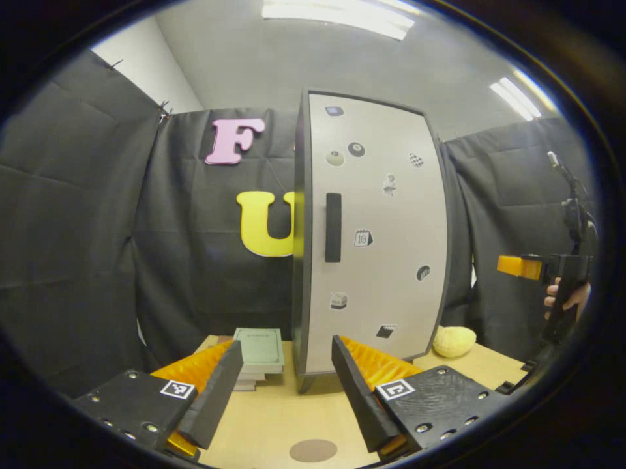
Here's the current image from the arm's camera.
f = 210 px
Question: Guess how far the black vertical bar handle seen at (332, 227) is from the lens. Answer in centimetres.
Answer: roughly 41.3 cm

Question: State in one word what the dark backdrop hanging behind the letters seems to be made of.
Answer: Fabric

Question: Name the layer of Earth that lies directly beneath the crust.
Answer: The mantle

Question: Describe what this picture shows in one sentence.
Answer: A two-jawed gripper reaches over a light tabletop towards a pale cabinet door dotted with stickers, with a pink F and a yellow U on the dark cloth behind it.

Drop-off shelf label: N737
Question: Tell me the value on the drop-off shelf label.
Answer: The drop-off shelf label is N737.

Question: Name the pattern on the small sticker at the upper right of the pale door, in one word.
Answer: Checkered

